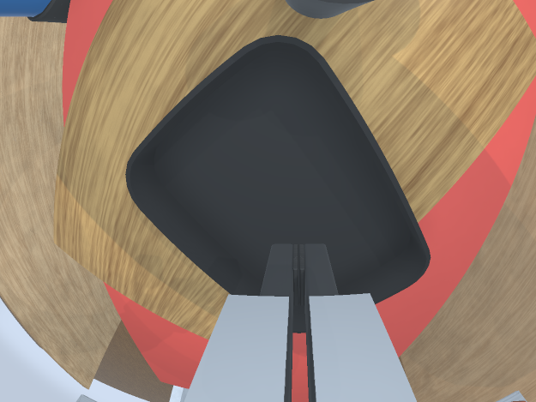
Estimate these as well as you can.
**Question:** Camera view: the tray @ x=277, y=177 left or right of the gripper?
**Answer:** Left

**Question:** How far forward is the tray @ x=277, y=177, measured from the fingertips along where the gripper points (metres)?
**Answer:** About 0.103 metres

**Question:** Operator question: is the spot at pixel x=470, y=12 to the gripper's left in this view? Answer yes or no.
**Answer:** No

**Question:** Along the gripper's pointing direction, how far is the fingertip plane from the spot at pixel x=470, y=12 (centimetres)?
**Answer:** About 6.5 centimetres

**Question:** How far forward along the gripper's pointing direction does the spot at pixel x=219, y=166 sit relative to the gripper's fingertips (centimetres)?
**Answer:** About 9.9 centimetres

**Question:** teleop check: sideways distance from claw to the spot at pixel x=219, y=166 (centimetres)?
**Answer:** 7.5 centimetres to the left

